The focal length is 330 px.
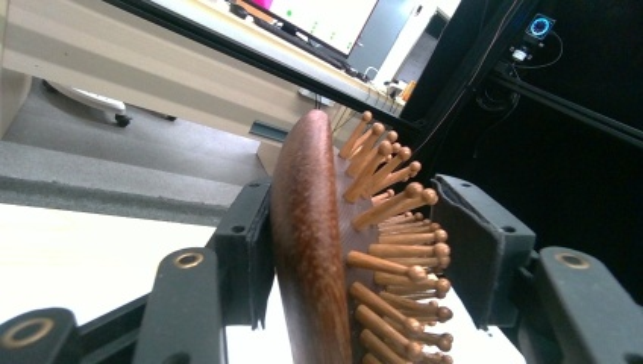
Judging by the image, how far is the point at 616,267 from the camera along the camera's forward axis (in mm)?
952

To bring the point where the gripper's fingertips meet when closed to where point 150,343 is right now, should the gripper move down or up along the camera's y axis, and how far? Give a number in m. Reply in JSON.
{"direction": "down", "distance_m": 0.018}

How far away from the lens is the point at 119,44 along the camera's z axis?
1026 millimetres

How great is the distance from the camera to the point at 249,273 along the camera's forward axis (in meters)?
0.078

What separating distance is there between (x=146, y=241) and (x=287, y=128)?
1.177 m

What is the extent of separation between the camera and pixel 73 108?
58.80 inches

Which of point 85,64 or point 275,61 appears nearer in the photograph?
point 275,61

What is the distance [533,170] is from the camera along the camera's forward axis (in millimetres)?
1182

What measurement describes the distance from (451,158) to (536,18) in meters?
0.582

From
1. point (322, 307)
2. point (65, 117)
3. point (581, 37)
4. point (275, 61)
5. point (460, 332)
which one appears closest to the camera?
point (322, 307)

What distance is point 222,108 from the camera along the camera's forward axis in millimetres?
1282

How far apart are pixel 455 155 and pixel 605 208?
54.0 cm

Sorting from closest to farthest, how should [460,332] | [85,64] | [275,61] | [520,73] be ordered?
[460,332]
[275,61]
[85,64]
[520,73]

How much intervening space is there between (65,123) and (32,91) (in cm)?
26.0

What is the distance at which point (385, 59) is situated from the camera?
472.3 centimetres

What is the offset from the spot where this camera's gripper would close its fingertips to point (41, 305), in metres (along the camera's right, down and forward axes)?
(-0.189, 0.072, 0.096)

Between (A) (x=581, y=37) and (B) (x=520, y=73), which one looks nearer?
(A) (x=581, y=37)

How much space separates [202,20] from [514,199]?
1259 millimetres

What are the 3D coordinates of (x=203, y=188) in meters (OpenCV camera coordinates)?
(-0.535, 0.030, 1.488)

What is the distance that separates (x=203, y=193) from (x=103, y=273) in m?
1.261

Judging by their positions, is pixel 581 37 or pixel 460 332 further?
pixel 581 37

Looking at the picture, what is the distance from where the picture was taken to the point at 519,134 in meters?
1.240

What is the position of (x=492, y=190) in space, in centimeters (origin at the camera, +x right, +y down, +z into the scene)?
(67.5, 3.3, 130.0)

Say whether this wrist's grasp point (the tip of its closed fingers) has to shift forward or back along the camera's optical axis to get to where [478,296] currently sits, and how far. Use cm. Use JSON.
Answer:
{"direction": "back", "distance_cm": 2.9}

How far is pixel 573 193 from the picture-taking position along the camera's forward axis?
3.492ft

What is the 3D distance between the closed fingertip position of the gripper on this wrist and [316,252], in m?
0.045

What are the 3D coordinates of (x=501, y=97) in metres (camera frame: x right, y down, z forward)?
(0.697, -0.328, 1.273)
